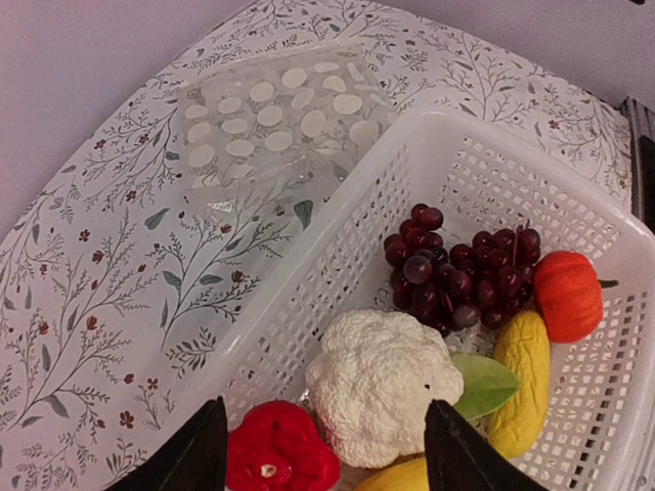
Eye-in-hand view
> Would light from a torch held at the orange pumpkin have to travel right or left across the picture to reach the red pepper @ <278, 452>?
Left.
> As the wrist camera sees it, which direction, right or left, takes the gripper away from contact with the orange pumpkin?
Left.
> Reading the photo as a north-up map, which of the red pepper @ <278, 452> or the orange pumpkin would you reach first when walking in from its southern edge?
The red pepper.
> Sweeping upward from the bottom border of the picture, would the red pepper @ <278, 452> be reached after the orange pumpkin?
No.
